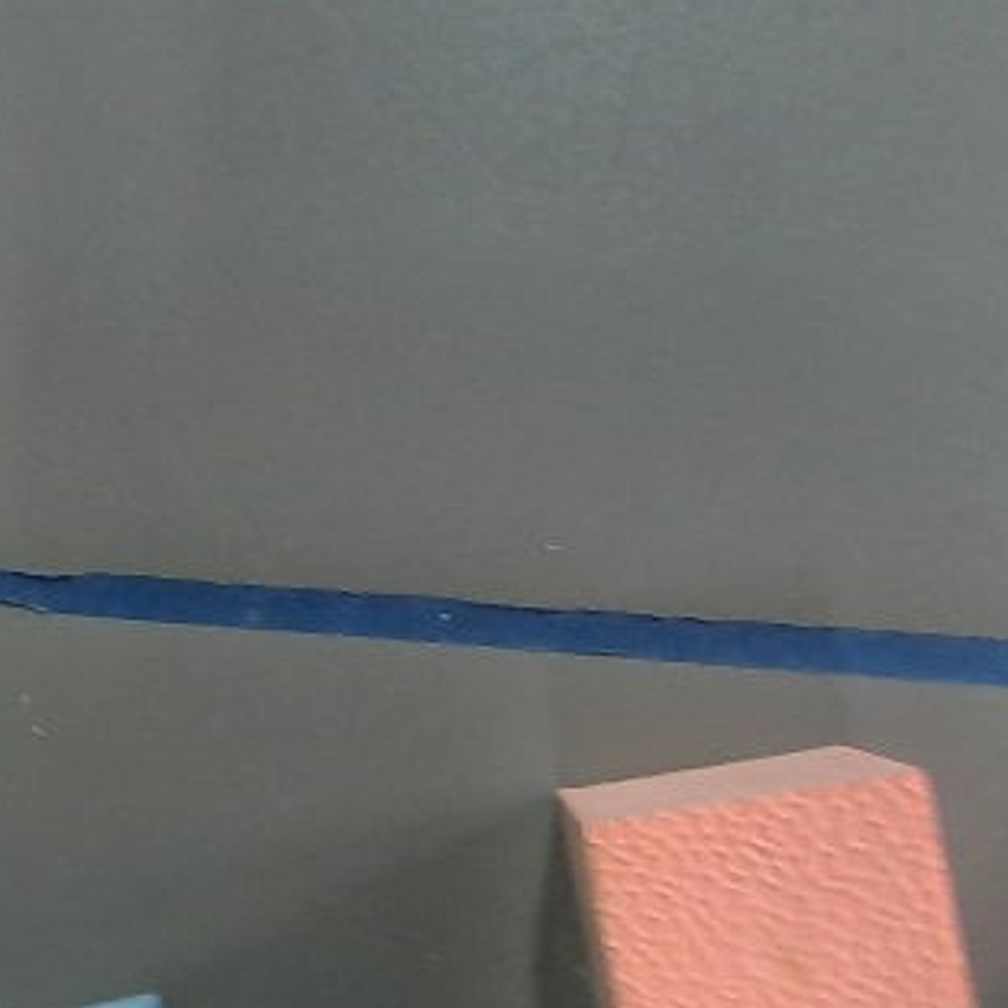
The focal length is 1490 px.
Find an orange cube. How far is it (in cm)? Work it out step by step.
Location: (786, 1006)
Edges: (599, 986), (958, 918)
Apparent size = sqrt((958 - 599)^2 + (986 - 918)^2) = 365 px
True size ≈ 6.2 cm
Depth = focal length * true size / apparent size = 1490 * 6.2 / 365 = 25.3 cm
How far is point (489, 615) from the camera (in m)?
0.324
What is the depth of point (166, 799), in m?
0.331
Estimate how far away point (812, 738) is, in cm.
31.7
